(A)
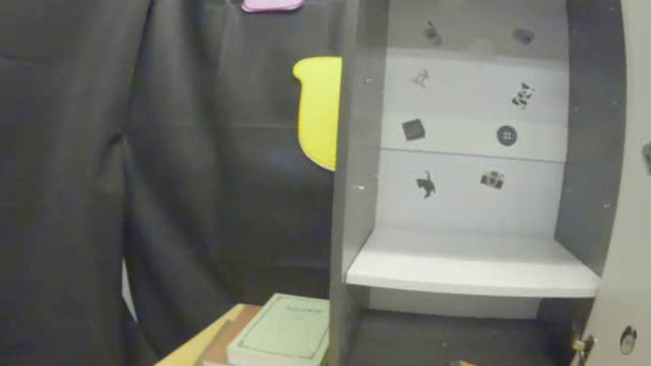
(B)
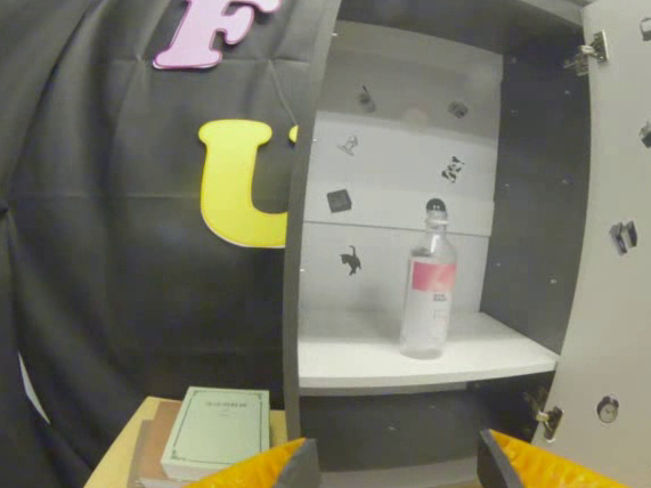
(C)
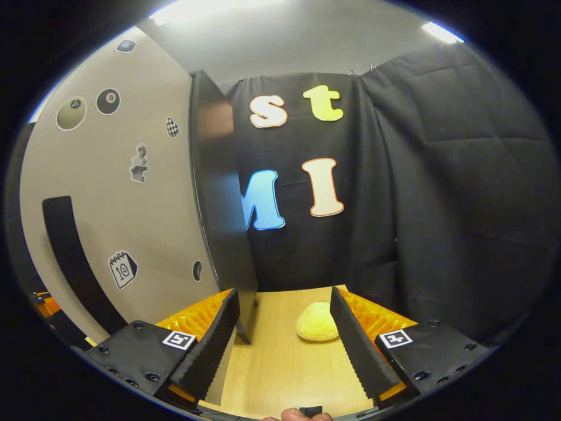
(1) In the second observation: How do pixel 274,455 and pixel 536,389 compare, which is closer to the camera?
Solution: pixel 274,455
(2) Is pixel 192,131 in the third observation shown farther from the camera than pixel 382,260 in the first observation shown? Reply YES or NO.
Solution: NO
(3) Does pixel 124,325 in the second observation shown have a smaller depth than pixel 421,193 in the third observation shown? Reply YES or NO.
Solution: NO
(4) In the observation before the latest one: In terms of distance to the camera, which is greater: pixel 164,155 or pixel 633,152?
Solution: pixel 164,155
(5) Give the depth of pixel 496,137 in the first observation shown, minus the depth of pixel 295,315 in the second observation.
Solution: 33.5 cm
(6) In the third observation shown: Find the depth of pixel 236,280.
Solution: 50.2 cm
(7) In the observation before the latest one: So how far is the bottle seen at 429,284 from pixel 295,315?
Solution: 17.8 cm
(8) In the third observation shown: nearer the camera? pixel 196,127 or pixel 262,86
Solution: pixel 196,127
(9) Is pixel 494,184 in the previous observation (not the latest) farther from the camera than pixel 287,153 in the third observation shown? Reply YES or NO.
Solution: NO
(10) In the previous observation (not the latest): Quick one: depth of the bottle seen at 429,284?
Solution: 42.9 cm
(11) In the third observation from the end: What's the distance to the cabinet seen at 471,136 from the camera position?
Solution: 69.6 cm
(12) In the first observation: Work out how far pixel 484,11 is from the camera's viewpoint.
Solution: 65.3 cm
